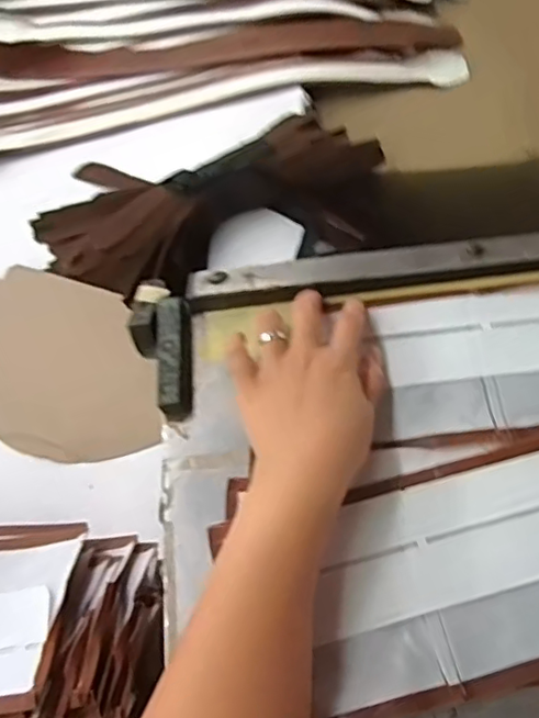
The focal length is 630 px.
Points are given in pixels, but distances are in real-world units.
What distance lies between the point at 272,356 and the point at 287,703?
0.189m

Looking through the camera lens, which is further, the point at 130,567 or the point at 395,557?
the point at 130,567

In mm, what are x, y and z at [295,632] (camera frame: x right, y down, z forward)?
(13, 136, 303)

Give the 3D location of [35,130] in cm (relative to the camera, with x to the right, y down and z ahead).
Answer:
(-25.5, -25.0, 76.2)

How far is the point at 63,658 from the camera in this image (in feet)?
1.130

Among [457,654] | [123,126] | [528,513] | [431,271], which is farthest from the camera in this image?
[123,126]

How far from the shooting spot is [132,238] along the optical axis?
62.6 centimetres

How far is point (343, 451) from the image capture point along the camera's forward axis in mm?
340

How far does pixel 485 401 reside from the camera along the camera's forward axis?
0.389 meters

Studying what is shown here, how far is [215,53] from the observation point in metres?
0.793

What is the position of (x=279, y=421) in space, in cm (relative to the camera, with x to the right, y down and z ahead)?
(0.6, 3.4, 34.5)

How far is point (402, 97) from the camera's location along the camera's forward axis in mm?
749

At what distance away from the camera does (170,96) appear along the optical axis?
0.770 m

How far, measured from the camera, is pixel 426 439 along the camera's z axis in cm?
37.8

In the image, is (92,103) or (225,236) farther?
(92,103)

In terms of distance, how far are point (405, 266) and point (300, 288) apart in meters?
0.077

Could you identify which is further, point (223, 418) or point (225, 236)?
point (225, 236)

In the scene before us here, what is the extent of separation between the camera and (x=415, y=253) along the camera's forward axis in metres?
0.453

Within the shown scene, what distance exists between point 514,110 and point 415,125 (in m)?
0.113

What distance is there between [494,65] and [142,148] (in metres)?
0.410

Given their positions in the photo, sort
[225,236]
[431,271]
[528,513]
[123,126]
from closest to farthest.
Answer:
[528,513], [431,271], [225,236], [123,126]

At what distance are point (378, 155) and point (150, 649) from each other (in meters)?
0.516

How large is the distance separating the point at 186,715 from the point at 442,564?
15.5cm
